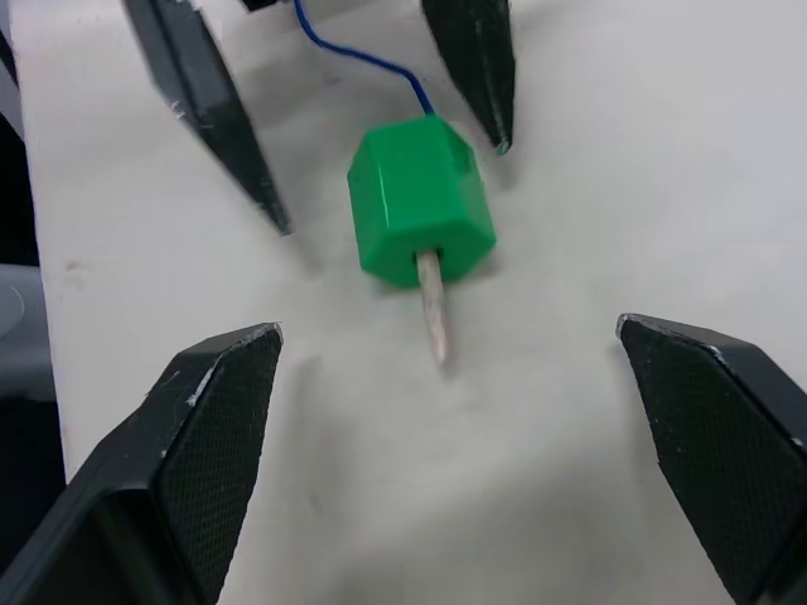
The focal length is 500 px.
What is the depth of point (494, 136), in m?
0.120
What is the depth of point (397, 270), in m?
0.116
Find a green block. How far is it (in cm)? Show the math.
Position in the image: (412, 177)
Edges: (354, 218), (482, 188)
Apparent span = sqrt((482 - 354)^2 + (218 - 188)^2) = 131 px
True span: about 3.1 cm
Distance = focal length * true span / apparent span = 500 * 3.1 / 131 = 11.8 cm
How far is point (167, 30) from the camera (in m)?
0.107
